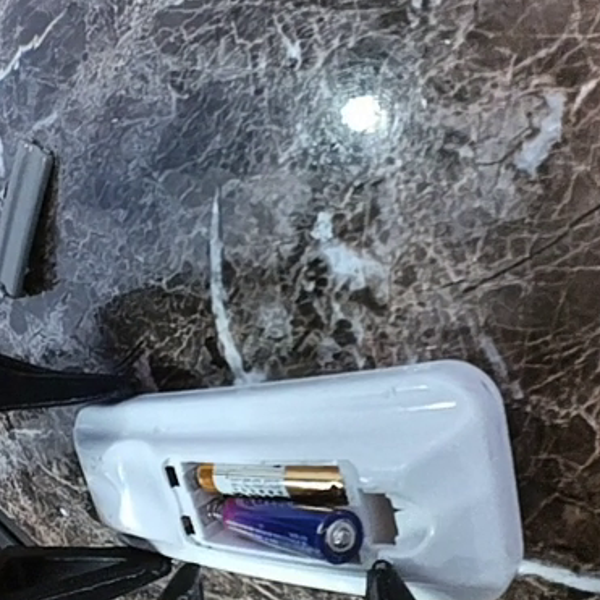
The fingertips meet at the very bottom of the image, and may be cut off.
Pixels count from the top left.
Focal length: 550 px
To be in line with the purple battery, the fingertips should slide 0.8cm to the right.
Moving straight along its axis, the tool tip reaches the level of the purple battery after 1.1cm.
